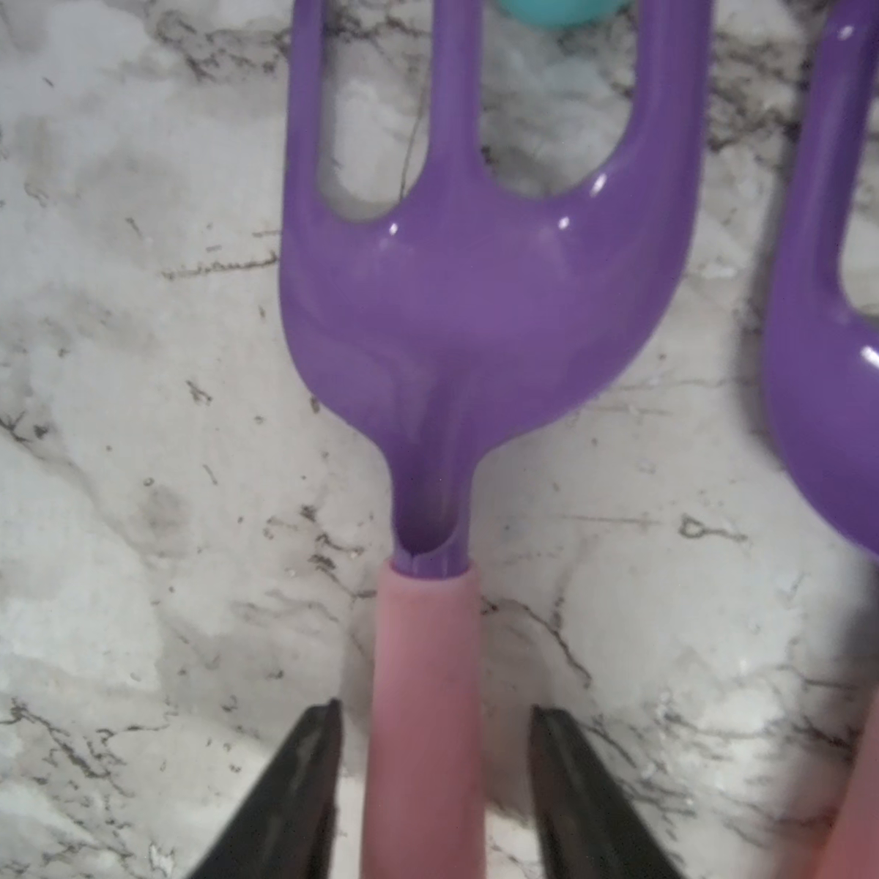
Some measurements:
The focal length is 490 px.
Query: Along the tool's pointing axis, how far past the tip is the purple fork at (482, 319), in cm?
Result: 2.5 cm
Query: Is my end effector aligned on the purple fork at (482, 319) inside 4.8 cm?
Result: no
